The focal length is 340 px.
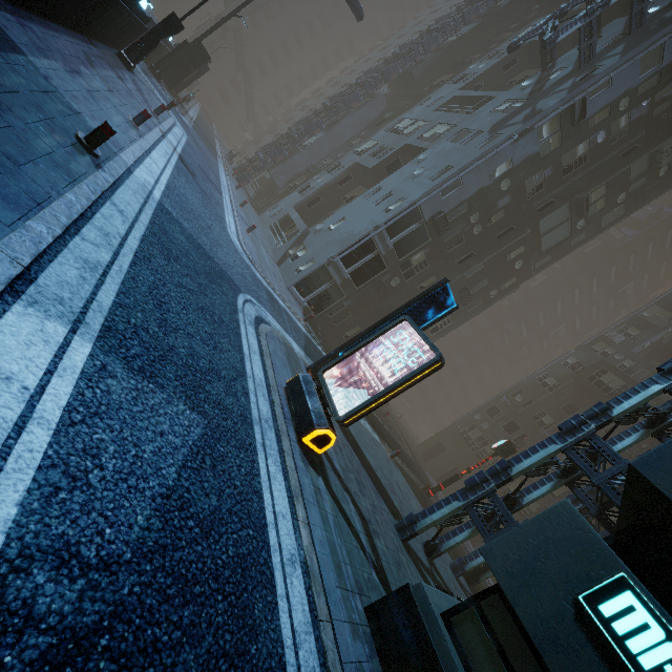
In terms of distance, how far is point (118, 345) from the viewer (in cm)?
382

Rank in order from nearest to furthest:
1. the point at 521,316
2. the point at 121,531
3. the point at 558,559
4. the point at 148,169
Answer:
the point at 121,531 < the point at 558,559 < the point at 148,169 < the point at 521,316

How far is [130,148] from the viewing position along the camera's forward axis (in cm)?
841

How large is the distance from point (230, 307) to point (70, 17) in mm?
9560

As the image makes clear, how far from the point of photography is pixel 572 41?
909 inches

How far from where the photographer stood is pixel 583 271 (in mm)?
48781

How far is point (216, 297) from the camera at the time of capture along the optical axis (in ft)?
25.3

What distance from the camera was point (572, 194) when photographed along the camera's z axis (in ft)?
69.3

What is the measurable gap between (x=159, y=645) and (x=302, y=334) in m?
12.7

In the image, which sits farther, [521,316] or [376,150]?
[521,316]

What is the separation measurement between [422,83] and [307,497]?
35.7 metres

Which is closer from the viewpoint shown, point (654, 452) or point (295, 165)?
point (654, 452)

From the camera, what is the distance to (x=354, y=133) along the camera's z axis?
99.9ft

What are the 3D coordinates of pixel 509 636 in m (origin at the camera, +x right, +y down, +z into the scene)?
(2.36, 4.09, 4.57)

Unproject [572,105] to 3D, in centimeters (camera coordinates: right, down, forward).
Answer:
(1229, -1196, 1744)

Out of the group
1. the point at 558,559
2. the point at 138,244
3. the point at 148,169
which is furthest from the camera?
the point at 148,169

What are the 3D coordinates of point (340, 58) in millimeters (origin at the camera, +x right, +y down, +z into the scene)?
(975, -57291, 69312)

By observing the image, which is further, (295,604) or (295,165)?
(295,165)

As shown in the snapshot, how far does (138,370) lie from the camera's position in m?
3.88

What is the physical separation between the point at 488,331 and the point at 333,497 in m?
49.2

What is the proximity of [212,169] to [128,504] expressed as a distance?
21.8m

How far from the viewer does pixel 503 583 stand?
4.67m

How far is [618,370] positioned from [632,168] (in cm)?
1704
